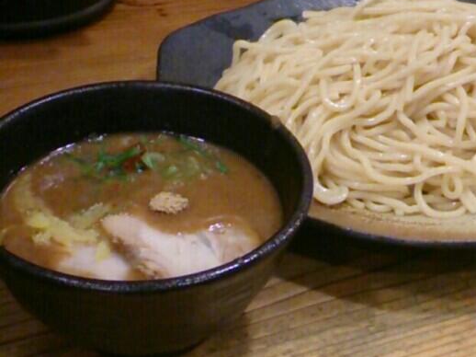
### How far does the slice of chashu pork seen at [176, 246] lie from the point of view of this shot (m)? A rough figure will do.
0.62 m

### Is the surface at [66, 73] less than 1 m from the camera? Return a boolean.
true

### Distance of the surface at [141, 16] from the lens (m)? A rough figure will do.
0.93 m

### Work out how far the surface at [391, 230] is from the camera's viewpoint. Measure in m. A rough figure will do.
0.68 m

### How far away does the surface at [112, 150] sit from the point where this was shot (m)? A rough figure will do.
0.67 m

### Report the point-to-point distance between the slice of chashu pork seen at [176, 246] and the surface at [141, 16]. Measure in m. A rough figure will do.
0.34 m

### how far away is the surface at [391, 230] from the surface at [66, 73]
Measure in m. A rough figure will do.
0.27 m

